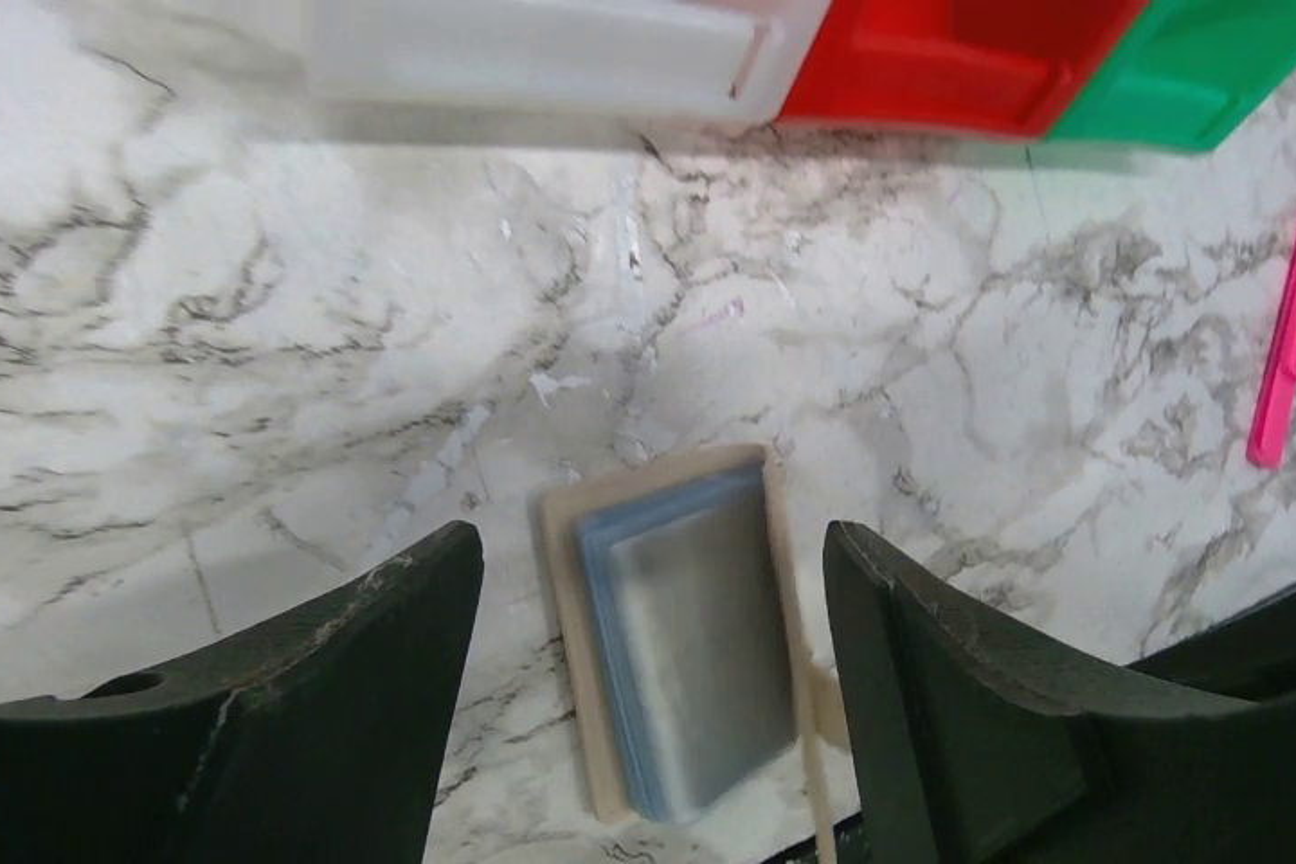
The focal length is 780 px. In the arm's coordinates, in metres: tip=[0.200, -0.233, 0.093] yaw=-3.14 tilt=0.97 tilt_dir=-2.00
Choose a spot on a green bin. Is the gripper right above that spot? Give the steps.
Green bin: pixel (1208, 53)
Spot straight below the gripper: (514, 501)
Error right in the picture ≈ 0.248 m
Error up in the picture ≈ 0.164 m
Picture right, in the arm's axes = (cos(yaw), sin(yaw)) = (cos(-3.14), sin(-3.14)) = (-1.000, -0.002)
Picture up, in the arm's axes = (-sin(yaw), cos(yaw)) = (0.002, -1.000)
Move = error right × picture right + error up × picture up = 0.248 × (-1.000, -0.002) + 0.164 × (0.002, -1.000) = (-0.248, -0.164) m
Goal = tip + move = (0.200, -0.233) + (-0.248, -0.164) = (-0.048, -0.397) m
Length of the move = √((-0.248)² + (-0.164)²) = 0.297 m
Lined up (within 0.02 m)? 0.297 ≥ 0.02, so no
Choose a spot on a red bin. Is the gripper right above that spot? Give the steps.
Red bin: pixel (958, 63)
Spot straight below the gripper: (514, 501)
Error right in the picture ≈ 0.120 m
Error up in the picture ≈ 0.132 m
Picture right, in the arm's axes = (cos(yaw), sin(yaw)) = (cos(-3.14), sin(-3.14)) = (-1.000, -0.002)
Picture up, in the arm's axes = (-sin(yaw), cos(yaw)) = (0.002, -1.000)
Move = error right × picture right + error up × picture up = 0.120 × (-1.000, -0.002) + 0.132 × (0.002, -1.000) = (-0.120, -0.132) m
Goal = tip + move = (0.200, -0.233) + (-0.120, -0.132) = (0.080, -0.365) m
Length of the move = √((-0.120)² + (-0.132)²) = 0.178 m
Lined up (within 0.02 m)? 0.178 ≥ 0.02, so no
